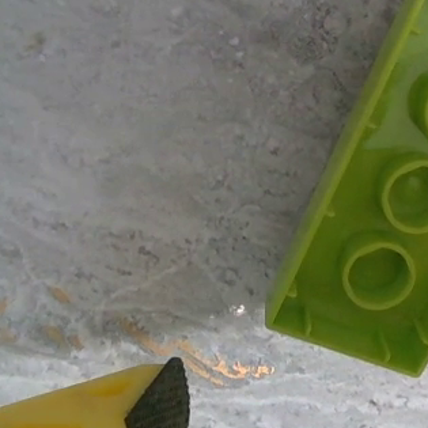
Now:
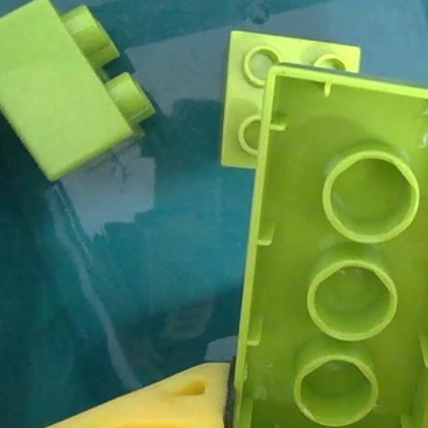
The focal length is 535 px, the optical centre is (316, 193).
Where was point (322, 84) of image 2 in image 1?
moved
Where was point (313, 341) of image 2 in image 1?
moved
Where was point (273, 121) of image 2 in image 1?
moved
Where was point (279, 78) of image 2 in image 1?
moved
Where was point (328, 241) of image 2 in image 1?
moved
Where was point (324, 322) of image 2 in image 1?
moved
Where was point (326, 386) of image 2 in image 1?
moved
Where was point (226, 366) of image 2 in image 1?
on the gripper
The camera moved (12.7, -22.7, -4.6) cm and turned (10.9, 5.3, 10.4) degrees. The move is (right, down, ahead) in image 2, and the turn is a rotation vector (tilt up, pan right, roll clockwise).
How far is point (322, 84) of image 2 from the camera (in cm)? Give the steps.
Same point in image 1: it moved, so can't triangulate
Depth by eye ≈ 7.5 cm
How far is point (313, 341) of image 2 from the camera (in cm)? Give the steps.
Same point in image 1: it moved, so can't triangulate
Depth by eye ≈ 8.6 cm
